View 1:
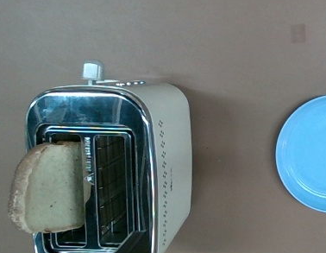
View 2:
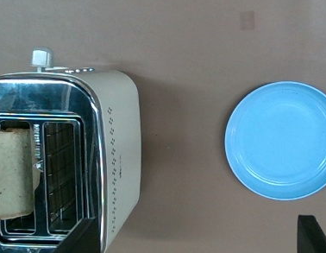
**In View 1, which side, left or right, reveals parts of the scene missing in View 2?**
left

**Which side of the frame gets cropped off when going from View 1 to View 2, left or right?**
left

